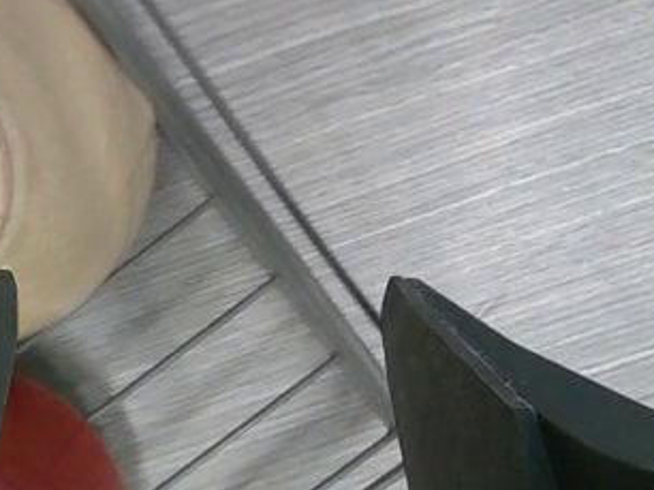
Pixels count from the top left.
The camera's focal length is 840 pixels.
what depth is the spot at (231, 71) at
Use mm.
About 257 millimeters.

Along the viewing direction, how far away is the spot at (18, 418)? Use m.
About 0.228 meters.

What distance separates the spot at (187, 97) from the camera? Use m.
About 0.256 meters.

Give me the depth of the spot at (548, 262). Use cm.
About 28.4 centimeters.

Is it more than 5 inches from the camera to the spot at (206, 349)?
Yes.

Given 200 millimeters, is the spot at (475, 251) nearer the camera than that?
No.

